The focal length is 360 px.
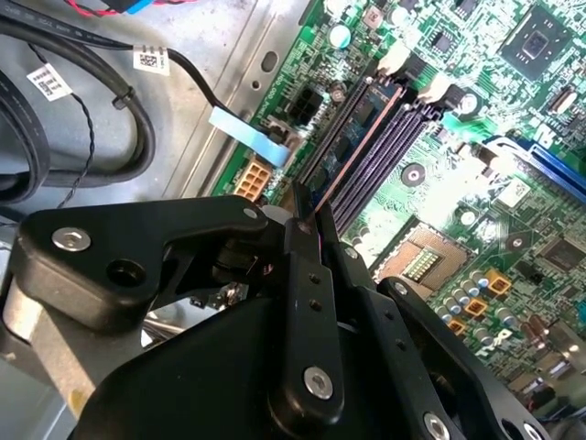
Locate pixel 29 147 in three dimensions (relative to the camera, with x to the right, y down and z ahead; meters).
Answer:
(-0.106, -0.029, 0.145)

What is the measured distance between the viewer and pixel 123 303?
6.4cm

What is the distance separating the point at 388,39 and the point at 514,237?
12.5 cm

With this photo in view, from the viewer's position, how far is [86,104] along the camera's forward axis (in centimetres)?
16.8

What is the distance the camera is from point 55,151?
178 millimetres

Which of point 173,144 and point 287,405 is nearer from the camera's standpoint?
point 287,405

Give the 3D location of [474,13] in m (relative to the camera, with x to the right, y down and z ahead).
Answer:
(0.074, -0.084, 0.145)

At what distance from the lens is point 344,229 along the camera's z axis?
0.18 metres

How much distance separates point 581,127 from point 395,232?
98 mm

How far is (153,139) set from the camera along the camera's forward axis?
0.17 m

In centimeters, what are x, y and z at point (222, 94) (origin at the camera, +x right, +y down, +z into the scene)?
(-3.3, -5.8, 16.9)

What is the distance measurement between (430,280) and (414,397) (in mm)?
146

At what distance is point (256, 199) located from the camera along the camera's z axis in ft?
0.56

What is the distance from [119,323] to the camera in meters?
0.07

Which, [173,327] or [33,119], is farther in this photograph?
[173,327]

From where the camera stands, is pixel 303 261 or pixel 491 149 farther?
pixel 491 149

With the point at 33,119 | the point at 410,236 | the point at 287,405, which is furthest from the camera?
the point at 410,236

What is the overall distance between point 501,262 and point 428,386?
0.16 metres

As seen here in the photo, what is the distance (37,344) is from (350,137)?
13.3cm

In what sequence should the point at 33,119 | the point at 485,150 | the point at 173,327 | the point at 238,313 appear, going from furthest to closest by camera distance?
the point at 173,327 > the point at 485,150 > the point at 33,119 > the point at 238,313

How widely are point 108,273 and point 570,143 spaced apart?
0.20 m

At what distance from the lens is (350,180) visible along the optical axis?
6.66 inches

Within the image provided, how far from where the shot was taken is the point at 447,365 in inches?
3.69
